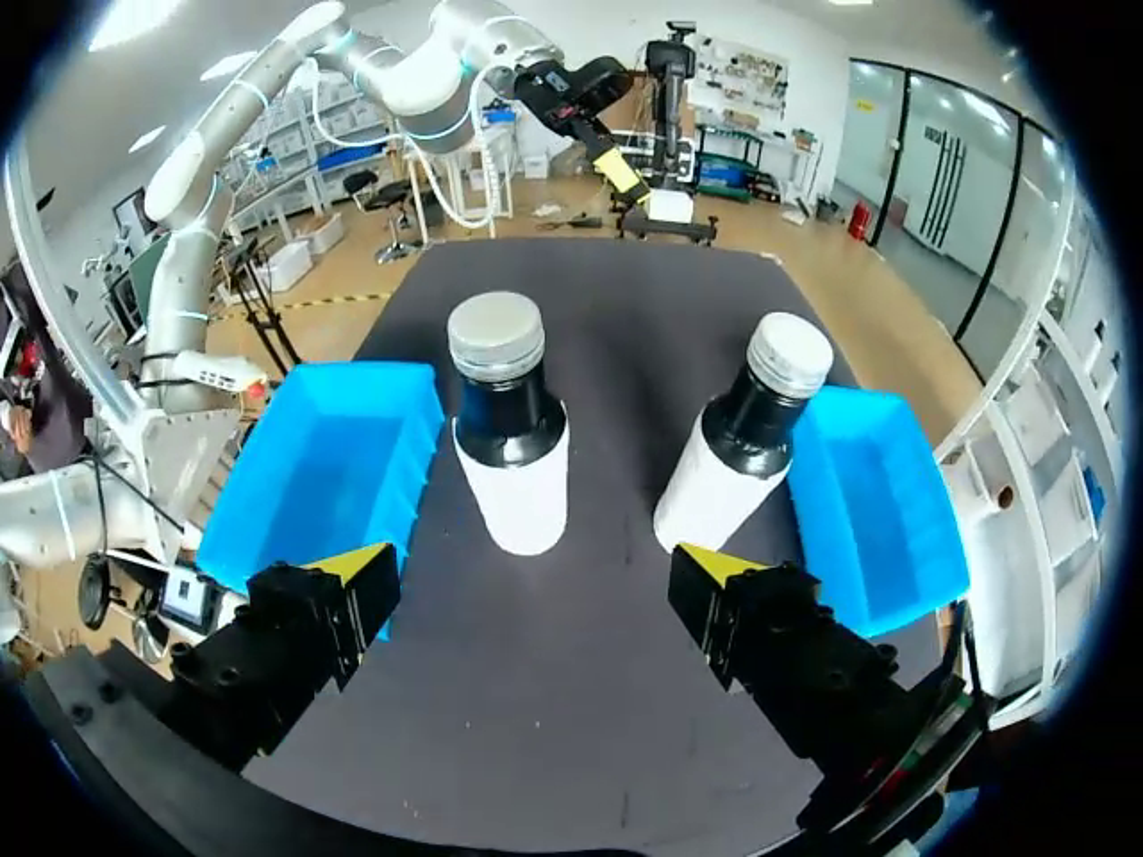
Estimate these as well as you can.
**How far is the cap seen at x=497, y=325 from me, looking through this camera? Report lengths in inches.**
Somewhere near 5.6 inches.

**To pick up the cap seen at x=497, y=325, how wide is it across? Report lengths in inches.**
It's about 1.5 inches across.

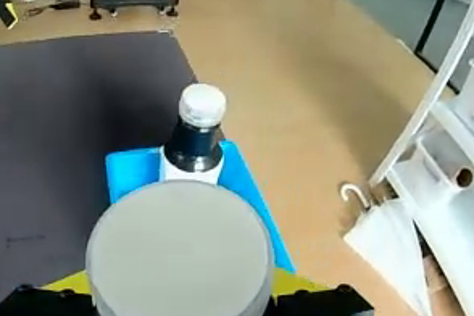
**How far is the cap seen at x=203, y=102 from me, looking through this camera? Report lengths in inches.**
Somewhere near 11.5 inches.

